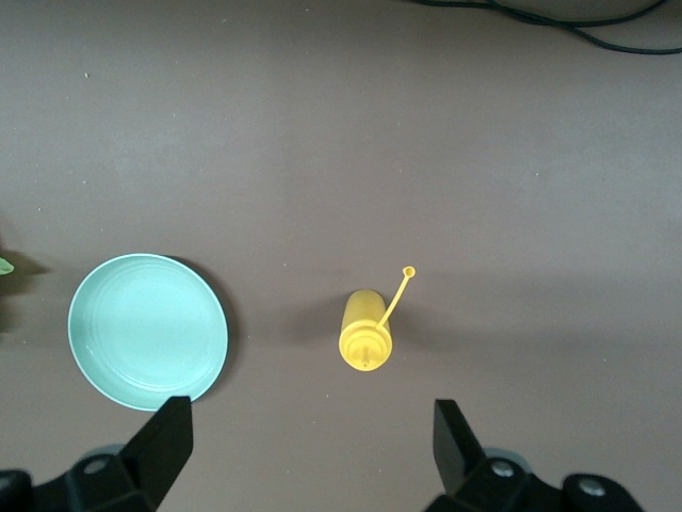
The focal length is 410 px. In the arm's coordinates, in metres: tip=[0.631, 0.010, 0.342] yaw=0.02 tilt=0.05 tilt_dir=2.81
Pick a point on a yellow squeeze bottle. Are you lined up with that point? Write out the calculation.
Yellow squeeze bottle: pixel (366, 344)
Spot straight below the gripper: (345, 279)
Error right in the image ~ 0.022 m
Error up in the image ~ -0.035 m
Image right, in the arm's axes = (cos(yaw), sin(yaw)) = (cos(0.02), sin(0.02)) = (1.000, 0.020)
Image up, in the arm's axes = (-sin(yaw), cos(yaw)) = (-0.020, 1.000)
Move = error right * image right + error up * image up = 0.022 * (1.000, 0.020) + (-0.035) * (-0.020, 1.000) = (0.023, -0.035) m
New position = tip + move = (0.631, 0.010) + (0.023, -0.035) = (0.654, -0.025) m
Length of the move = sqrt(0.023**2 + (-0.035)**2) = 0.042 m
Lined up (within 0.02 m)? 0.042 >= 0.02, so no
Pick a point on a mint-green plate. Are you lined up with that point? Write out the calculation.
Mint-green plate: pixel (147, 325)
Spot straight below the gripper: (345, 279)
Error right in the image ~ -0.251 m
Error up in the image ~ -0.058 m
Image right, in the arm's axes = (cos(yaw), sin(yaw)) = (cos(0.02), sin(0.02)) = (1.000, 0.020)
Image up, in the arm's axes = (-sin(yaw), cos(yaw)) = (-0.020, 1.000)
Move = error right * image right + error up * image up = -0.251 * (1.000, 0.020) + (-0.058) * (-0.020, 1.000) = (-0.250, -0.063) m
New position = tip + move = (0.631, 0.010) + (-0.250, -0.063) = (0.381, -0.053) m
Length of the move = sqrt((-0.250)**2 + (-0.063)**2) = 0.258 m
Lined up (within 0.02 m)? 0.258 >= 0.02, so no
